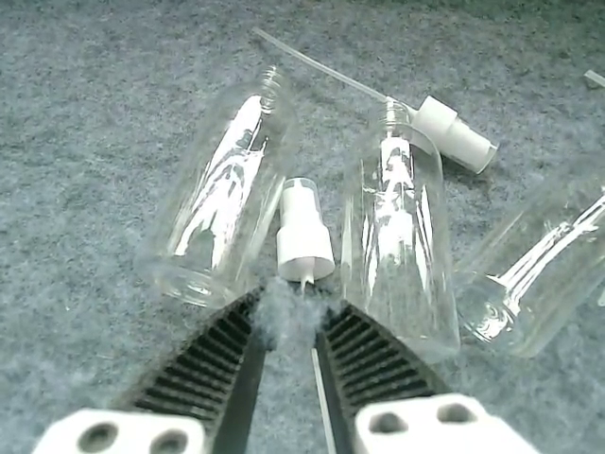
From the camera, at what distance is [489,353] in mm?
170

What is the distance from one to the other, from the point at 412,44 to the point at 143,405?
0.238 meters

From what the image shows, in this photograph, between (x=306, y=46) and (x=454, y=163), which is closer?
(x=454, y=163)

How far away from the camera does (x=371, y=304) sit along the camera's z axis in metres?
0.148

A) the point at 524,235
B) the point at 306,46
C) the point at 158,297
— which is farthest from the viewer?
the point at 306,46

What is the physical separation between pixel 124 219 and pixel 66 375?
0.066 m

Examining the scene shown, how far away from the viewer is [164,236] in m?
0.153

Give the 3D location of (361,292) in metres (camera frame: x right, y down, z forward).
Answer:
(0.021, 0.024, 0.153)

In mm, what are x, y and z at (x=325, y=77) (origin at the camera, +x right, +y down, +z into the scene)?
(13, -82, 234)

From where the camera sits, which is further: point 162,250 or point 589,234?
point 589,234

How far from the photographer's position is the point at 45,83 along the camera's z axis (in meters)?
0.223

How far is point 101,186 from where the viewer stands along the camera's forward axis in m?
0.197

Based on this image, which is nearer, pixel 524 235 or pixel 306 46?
pixel 524 235

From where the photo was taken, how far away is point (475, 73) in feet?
0.791

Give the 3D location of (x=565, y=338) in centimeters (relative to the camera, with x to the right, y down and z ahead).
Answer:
(10.7, 4.5, 17.5)

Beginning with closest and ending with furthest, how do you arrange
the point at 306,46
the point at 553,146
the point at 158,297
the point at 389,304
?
the point at 389,304
the point at 158,297
the point at 553,146
the point at 306,46

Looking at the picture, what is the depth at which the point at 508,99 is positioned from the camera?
23.3 centimetres

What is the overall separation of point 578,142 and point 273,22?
0.180 m

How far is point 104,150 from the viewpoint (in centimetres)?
20.6

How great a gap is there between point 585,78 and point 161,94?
23.6 cm

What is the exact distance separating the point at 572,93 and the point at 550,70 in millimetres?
19

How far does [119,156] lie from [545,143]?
0.213 meters

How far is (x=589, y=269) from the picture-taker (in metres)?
0.189
